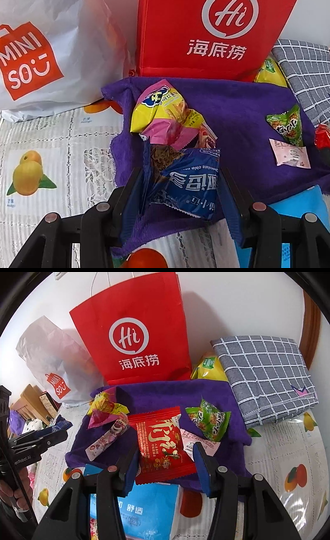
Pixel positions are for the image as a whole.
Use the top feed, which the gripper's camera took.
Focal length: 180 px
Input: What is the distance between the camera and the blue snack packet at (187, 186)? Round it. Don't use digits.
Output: Four inches.
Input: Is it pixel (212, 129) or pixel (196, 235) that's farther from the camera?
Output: Pixel (212, 129).
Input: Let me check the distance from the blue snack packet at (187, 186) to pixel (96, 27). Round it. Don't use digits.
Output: Seven inches.
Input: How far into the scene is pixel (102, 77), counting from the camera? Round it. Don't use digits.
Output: Nine inches.
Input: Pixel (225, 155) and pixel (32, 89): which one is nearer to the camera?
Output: Pixel (32, 89).
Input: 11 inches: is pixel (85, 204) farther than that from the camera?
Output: No.
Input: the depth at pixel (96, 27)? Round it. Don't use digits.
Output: Seven inches.
